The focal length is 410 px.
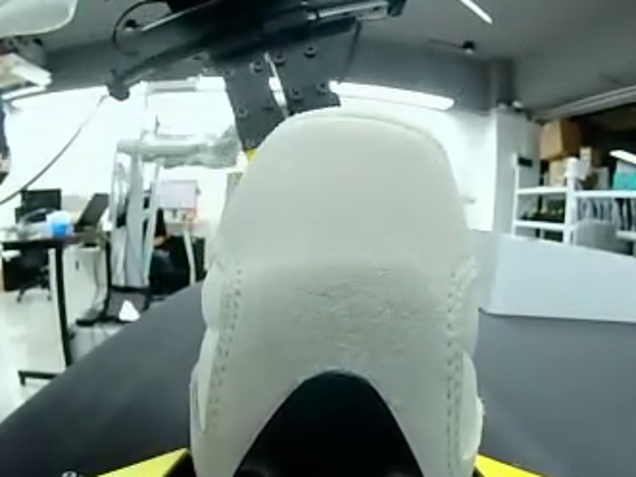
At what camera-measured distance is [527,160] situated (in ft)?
15.759

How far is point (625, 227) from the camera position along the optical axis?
9.303 ft

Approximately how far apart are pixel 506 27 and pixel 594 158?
1766 mm

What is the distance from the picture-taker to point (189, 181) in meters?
4.484

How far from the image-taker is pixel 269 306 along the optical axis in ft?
0.252

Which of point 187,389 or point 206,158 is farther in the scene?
point 206,158

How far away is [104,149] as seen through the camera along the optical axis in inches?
175.07

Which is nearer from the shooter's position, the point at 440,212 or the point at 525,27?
the point at 440,212

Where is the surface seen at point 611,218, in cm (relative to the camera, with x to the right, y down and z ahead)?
(261.4, -31.1, 297.3)

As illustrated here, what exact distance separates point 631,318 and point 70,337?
210.6cm

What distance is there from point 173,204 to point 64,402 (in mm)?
4538

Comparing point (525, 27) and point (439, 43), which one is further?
point (439, 43)

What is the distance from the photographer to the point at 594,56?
3.314 m

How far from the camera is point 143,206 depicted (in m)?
2.057

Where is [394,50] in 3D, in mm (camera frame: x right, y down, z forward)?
(940, -2432, 4764)

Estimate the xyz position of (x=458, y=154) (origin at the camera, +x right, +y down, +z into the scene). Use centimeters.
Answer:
(174.8, -111.0, 489.7)

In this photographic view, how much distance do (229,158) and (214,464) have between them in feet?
6.048

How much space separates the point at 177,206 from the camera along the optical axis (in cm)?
444.9

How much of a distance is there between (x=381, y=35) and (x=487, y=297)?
5085mm

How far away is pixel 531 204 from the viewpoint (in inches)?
185.20

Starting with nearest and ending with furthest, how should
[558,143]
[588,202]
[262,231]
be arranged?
[262,231] → [588,202] → [558,143]

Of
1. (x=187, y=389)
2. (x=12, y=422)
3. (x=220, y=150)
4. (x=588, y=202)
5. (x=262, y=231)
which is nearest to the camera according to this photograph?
(x=262, y=231)
